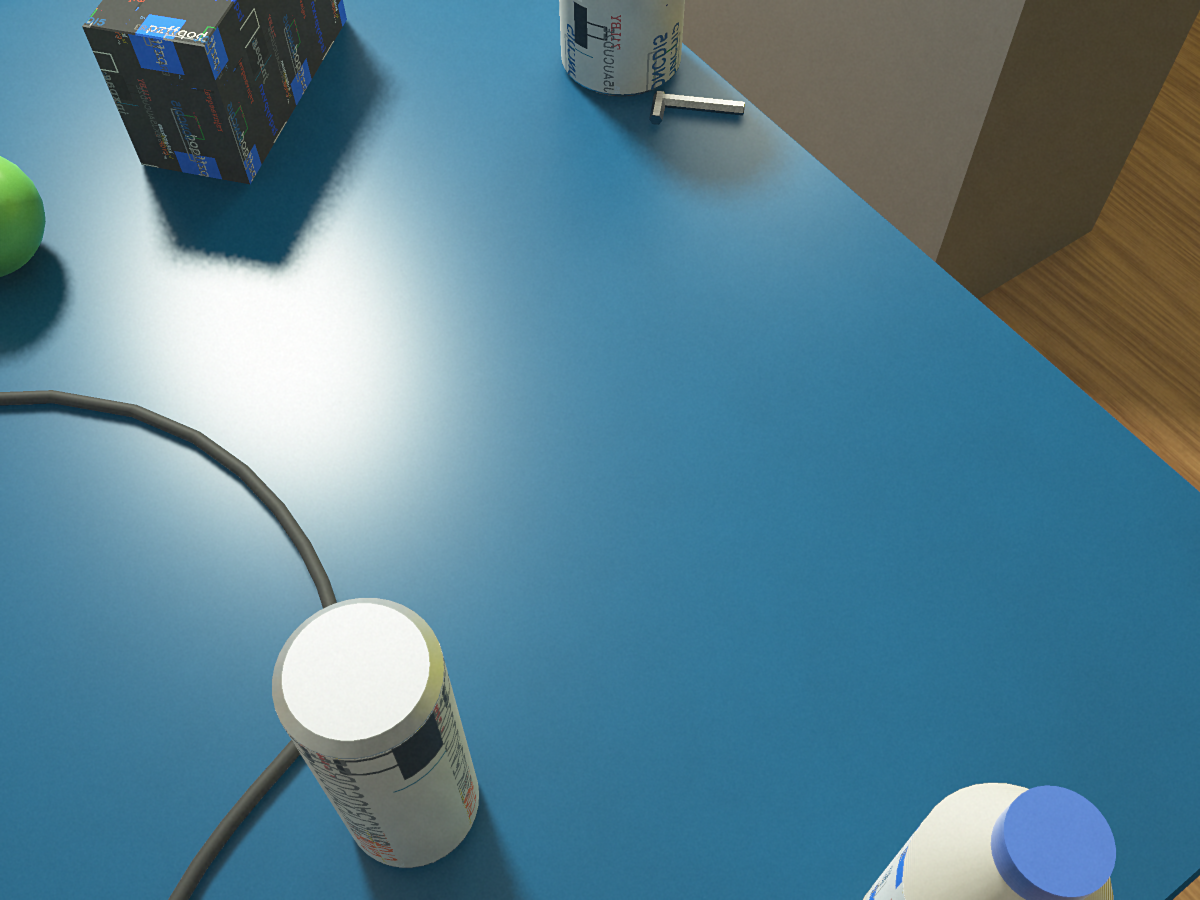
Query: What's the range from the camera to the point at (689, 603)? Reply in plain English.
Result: It's roughly 52.0 centimetres from the lens.
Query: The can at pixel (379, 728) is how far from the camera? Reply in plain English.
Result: Roughly 34.9 centimetres.
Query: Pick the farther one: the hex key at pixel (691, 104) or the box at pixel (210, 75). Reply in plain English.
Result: The farther one is the hex key.
